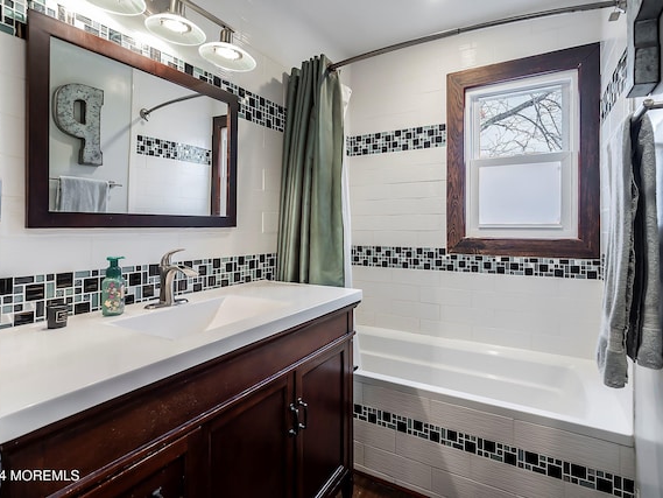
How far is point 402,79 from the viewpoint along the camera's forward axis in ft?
8.47

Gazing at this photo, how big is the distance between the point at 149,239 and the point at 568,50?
7.72 feet

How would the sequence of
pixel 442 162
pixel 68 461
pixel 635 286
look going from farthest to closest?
pixel 442 162, pixel 635 286, pixel 68 461

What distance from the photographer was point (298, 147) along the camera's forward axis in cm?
205

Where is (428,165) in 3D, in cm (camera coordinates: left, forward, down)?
(-64, 249, -55)

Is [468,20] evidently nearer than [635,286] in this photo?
No

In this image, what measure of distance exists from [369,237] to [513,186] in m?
0.99

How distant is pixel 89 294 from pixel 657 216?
1658 millimetres

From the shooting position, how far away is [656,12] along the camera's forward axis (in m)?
0.90

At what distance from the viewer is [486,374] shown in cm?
225

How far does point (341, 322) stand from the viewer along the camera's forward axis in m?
1.59

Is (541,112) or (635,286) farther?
(541,112)

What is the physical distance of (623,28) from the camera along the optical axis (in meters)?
1.57

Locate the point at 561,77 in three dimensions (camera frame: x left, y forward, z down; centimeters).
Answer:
(-130, 213, -97)

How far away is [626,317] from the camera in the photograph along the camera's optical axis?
3.08 ft

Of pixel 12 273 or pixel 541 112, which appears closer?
pixel 12 273

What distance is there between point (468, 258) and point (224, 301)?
154cm

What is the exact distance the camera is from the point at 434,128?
2461 mm

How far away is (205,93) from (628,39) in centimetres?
151

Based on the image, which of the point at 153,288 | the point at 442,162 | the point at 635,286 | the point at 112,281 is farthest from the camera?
the point at 442,162

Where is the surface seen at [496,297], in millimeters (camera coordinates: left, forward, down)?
(-1014, 2308, 299)

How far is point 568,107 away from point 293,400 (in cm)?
215

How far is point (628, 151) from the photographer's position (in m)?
0.94
